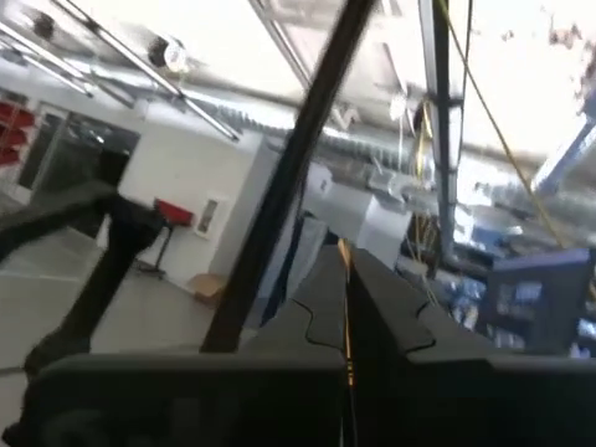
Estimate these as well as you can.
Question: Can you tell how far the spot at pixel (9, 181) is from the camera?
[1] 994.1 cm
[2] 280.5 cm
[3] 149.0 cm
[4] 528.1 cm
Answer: 4

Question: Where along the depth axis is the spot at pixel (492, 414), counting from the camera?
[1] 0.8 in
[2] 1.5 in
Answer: 2

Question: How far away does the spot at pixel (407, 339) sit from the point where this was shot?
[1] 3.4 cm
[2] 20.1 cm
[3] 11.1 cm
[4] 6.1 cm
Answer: 4

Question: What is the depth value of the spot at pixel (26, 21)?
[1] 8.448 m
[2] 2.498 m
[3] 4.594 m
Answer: 3

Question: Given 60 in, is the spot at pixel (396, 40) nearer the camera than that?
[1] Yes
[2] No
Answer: 2

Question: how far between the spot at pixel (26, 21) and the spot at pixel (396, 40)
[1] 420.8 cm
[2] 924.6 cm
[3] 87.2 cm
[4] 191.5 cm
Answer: 1

